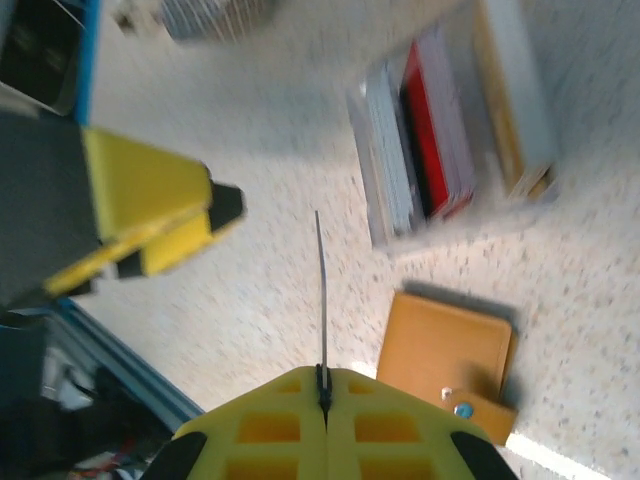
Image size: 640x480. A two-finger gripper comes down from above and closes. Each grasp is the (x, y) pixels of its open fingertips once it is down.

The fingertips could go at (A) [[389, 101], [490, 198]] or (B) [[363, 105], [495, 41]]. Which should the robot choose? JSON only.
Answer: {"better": "B", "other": "finger_hits_object"}

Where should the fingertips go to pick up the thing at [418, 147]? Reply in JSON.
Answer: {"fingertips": [[376, 189], [508, 84]]}

